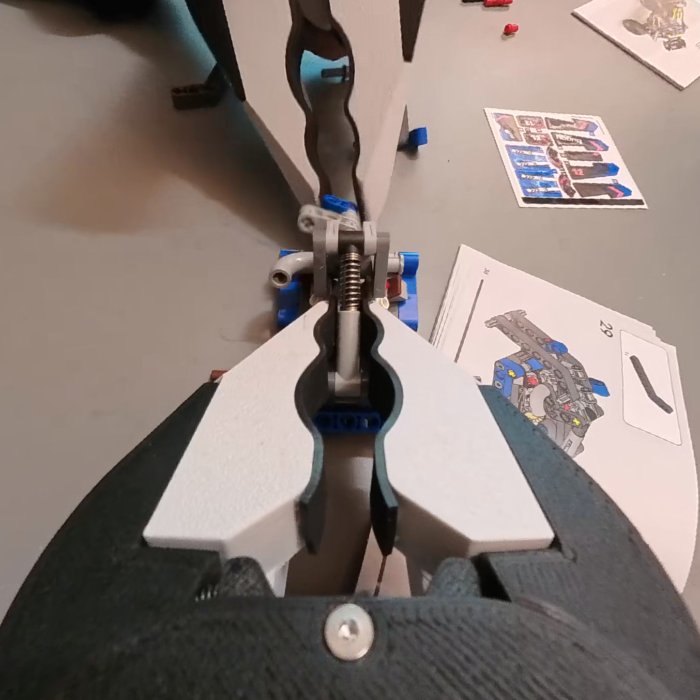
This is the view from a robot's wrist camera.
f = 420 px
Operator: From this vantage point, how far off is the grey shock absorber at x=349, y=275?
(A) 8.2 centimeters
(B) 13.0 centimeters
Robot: B
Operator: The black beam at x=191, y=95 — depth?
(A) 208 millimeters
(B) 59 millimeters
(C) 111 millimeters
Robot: A
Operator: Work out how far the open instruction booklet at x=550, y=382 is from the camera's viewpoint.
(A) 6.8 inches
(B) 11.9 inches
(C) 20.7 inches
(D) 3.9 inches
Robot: A
